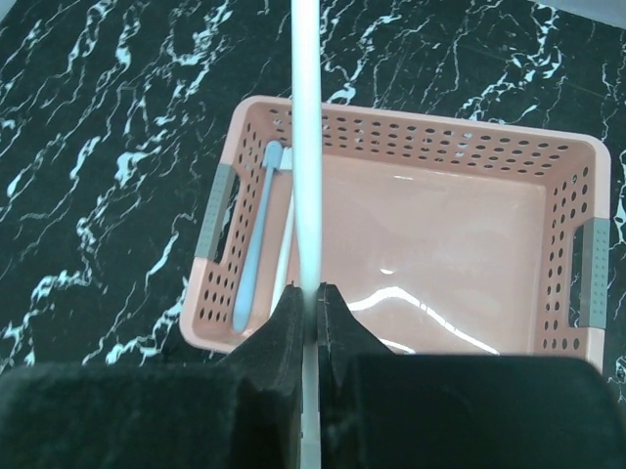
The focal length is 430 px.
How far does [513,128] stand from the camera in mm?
326

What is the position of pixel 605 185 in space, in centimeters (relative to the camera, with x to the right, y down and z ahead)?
(21.6, -3.6, 30.6)

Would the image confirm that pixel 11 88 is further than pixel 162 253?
Yes

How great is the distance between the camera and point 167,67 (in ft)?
1.572

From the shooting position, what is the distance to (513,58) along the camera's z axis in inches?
17.06

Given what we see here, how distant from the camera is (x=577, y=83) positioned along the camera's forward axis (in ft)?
1.371

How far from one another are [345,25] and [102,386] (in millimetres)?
499

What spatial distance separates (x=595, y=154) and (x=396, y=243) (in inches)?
6.73

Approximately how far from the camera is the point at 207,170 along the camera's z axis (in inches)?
17.36

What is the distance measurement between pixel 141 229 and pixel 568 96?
44.9cm

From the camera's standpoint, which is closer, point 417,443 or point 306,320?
point 417,443

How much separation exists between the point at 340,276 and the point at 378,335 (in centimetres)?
6.3

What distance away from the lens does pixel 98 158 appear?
460 millimetres

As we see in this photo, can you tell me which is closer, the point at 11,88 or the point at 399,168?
the point at 399,168

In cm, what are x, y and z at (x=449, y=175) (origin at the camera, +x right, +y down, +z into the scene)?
(13.1, -5.6, 40.4)

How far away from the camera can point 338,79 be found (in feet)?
1.476

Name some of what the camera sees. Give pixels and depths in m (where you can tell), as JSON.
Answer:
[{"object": "pink mesh basket", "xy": [451, 147]}, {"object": "slim white toothbrush", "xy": [304, 147], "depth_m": 0.125}]

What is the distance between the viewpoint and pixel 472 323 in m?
0.369
